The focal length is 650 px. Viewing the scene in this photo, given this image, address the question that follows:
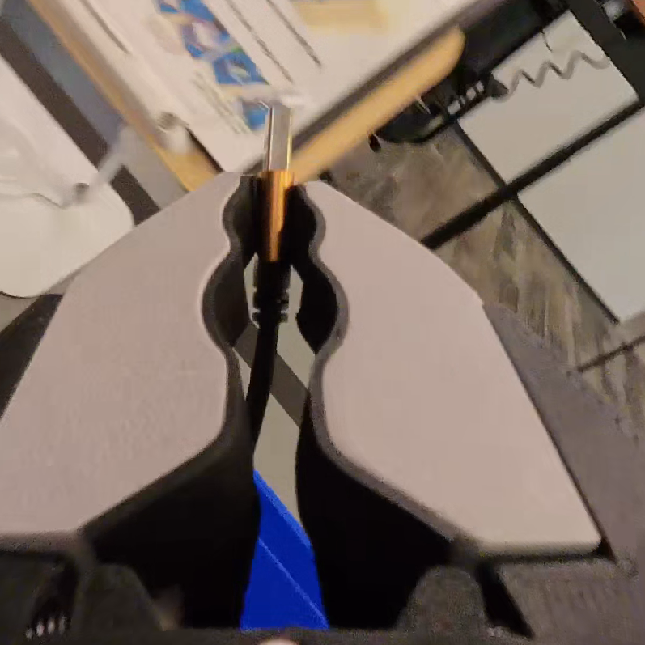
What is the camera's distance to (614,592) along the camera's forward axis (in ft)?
0.216

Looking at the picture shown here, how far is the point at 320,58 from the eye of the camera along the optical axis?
406 mm

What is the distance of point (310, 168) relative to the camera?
1.337 ft

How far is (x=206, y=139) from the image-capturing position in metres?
0.377

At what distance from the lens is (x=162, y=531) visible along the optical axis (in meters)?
0.069

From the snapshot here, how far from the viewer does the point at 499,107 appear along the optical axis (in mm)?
4334

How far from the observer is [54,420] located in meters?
0.075
